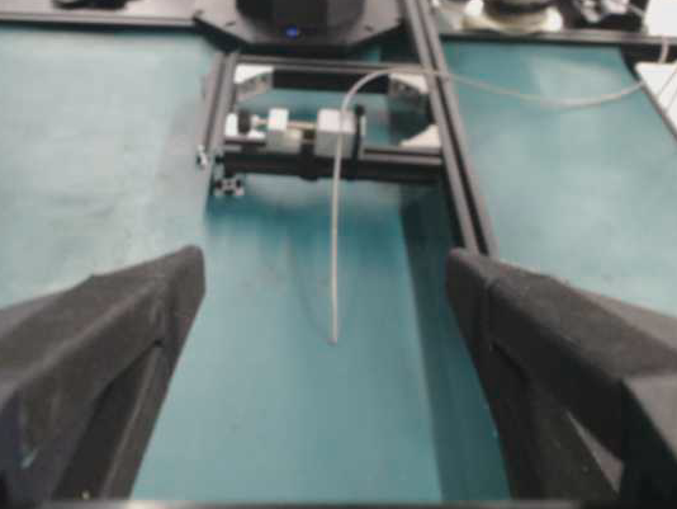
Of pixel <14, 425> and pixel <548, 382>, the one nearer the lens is pixel <14, 425>.
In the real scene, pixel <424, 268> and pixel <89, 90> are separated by 33.7 cm, point to point.
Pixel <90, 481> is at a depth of 12.3 cm.
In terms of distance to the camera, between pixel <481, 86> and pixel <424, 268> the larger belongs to pixel <481, 86>.
